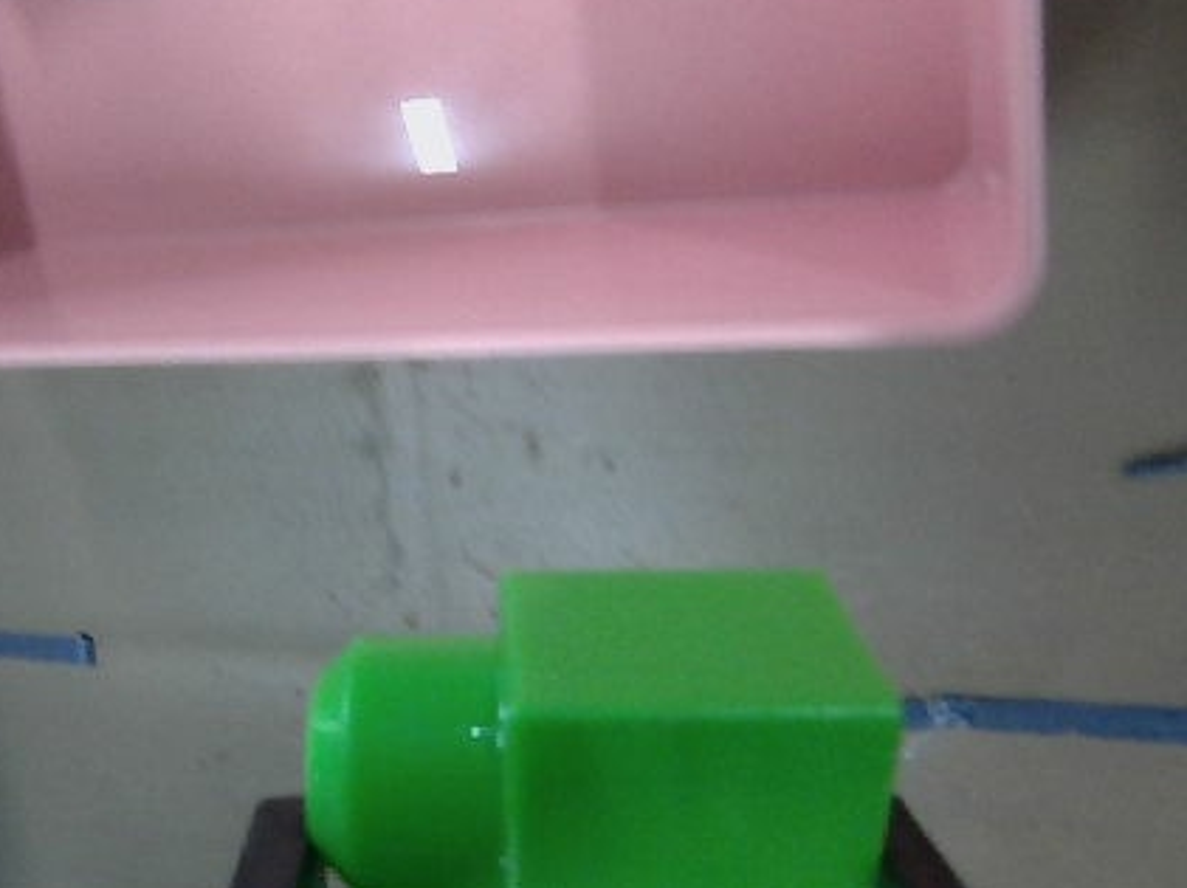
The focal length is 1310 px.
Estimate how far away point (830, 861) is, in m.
0.13
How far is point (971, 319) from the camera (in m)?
0.22
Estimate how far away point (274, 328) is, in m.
0.28
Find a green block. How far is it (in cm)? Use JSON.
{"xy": [649, 779], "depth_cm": 12.4}
